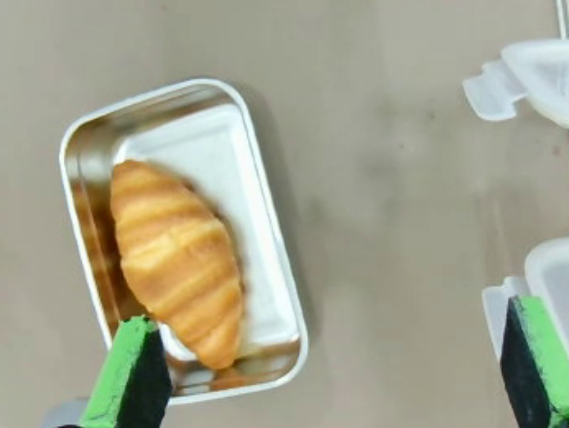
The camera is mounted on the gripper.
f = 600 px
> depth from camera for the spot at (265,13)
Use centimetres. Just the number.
37.5
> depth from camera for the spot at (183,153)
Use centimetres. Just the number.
39.5
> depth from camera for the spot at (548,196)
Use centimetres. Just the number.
34.8
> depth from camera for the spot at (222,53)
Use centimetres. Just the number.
38.4
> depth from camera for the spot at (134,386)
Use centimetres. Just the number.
11.6
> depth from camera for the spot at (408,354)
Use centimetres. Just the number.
37.8
